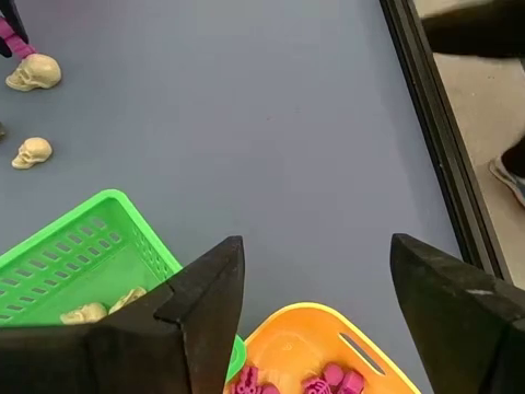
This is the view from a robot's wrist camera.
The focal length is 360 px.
Q: What depth does the camera see the green tray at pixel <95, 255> at?
A: The camera is 8.3 inches from the green tray.
Q: In this wrist-cam shot, is the green tray on the left or the right side of the fingers?
A: That's left.
Q: Checking alignment with the cream skull at pixel <37, 72>: does the arm go left or right?
A: It's left for the cream skull at pixel <37, 72>.
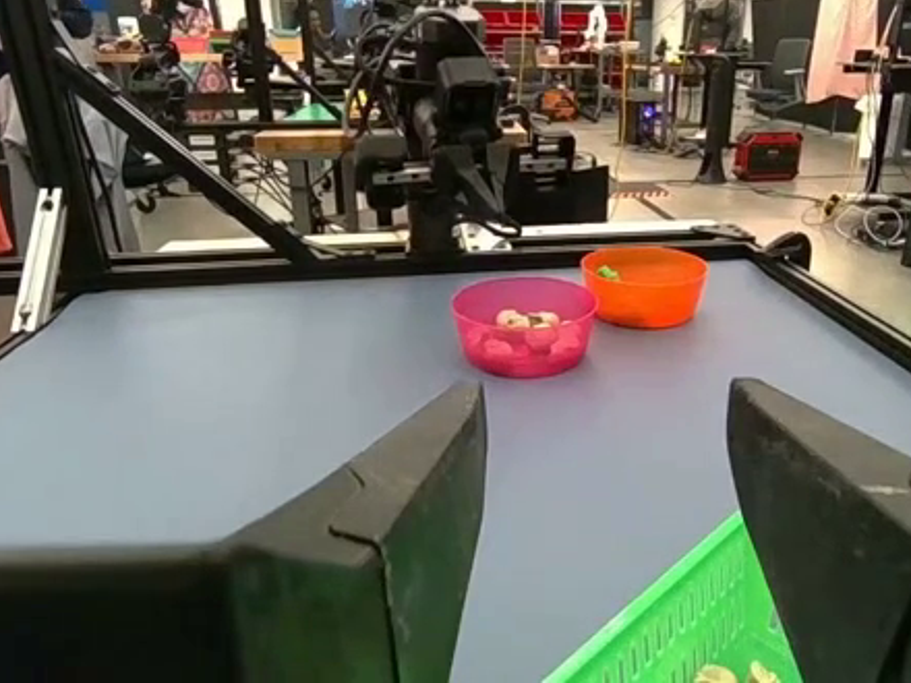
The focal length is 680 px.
Q: What depth does the camera see the green tray at pixel <698, 621> at?
A: The camera is 10.2 inches from the green tray at pixel <698, 621>.
Q: In this wrist-cam shot, is the green tray at pixel <698, 621> on the left or the right side of the fingers?
A: That's right.
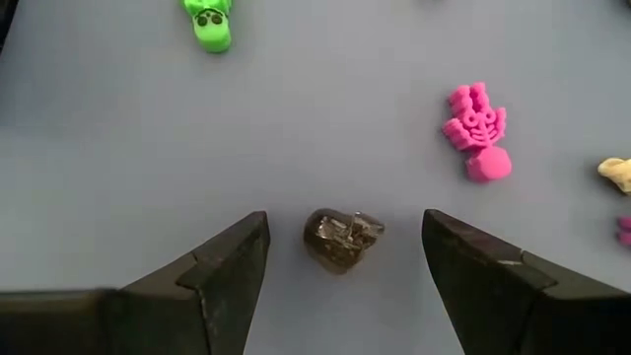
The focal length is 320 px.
Q: What depth does the camera see the green skeleton at?
A: The camera is 4.1 inches from the green skeleton.
Q: In this wrist-cam shot, is the green skeleton on the left or the right side of the fingers?
A: That's left.
